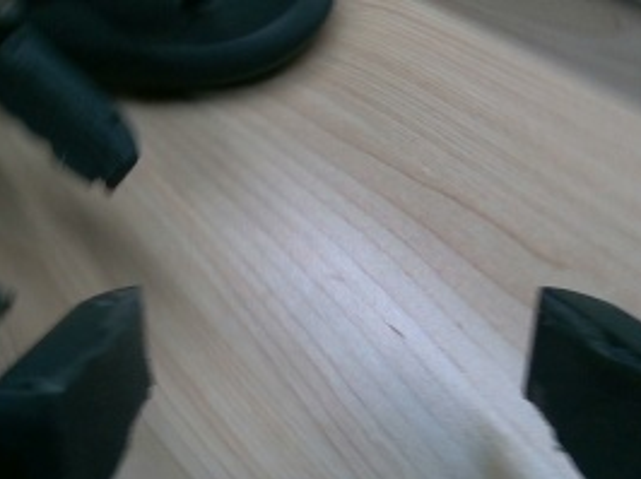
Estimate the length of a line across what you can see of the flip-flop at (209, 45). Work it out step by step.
True size ≈ 10.5 cm
Edges: (54, 45), (307, 45)
Size in pixels = 307 - 54 = 253 px
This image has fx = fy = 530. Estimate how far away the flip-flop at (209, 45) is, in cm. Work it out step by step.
Depth = focal length · true size / size in pixels = 530 · 10.5 / 253 = 22.0 cm
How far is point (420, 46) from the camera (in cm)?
20.2
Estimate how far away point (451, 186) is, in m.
0.168
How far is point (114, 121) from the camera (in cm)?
13.4
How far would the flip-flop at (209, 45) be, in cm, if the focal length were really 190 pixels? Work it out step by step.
Depth = focal length · true size / size in pixels = 190 · 10.5 / 253 = 7.9 cm
